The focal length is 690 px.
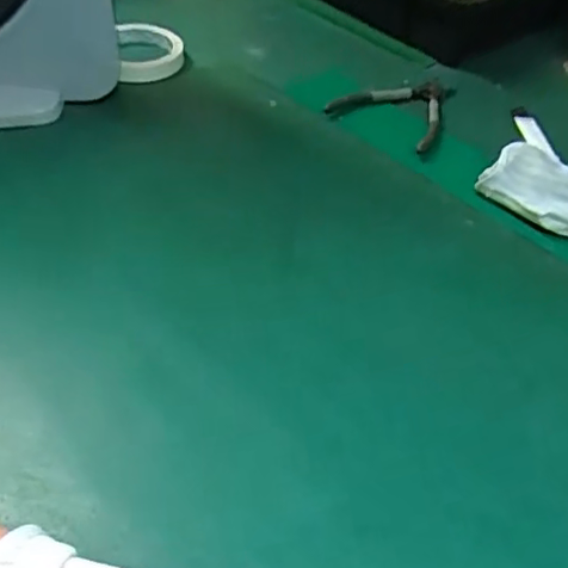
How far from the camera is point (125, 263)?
549 mm

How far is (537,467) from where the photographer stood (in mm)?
382

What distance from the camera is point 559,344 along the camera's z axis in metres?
0.453

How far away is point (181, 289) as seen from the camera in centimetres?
51.6

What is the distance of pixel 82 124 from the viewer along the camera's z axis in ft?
2.117

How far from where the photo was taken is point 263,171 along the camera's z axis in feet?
2.005

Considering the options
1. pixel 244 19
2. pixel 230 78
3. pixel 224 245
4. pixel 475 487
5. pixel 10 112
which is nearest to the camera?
pixel 475 487

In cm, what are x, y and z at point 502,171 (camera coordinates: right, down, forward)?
(18.2, -9.4, 57.3)

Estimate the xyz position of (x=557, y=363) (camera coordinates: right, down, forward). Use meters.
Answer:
(0.178, 0.051, 0.439)

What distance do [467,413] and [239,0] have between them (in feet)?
2.091

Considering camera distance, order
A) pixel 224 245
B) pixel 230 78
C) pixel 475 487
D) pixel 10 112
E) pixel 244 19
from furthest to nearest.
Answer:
pixel 244 19 → pixel 230 78 → pixel 10 112 → pixel 224 245 → pixel 475 487

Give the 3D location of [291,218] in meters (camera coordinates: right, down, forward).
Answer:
(0.006, -0.052, 0.557)

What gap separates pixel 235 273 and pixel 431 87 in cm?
32.3

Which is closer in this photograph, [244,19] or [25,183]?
[25,183]

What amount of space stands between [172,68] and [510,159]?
356 mm

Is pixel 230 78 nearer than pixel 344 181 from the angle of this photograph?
No

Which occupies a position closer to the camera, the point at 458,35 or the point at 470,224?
the point at 470,224

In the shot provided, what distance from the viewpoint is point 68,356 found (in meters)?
0.491

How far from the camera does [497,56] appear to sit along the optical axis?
0.798m

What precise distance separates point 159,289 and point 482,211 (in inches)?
10.66

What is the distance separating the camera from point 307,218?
0.552m

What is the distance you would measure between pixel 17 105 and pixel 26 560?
0.463 meters

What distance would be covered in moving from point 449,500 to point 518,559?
0.151ft
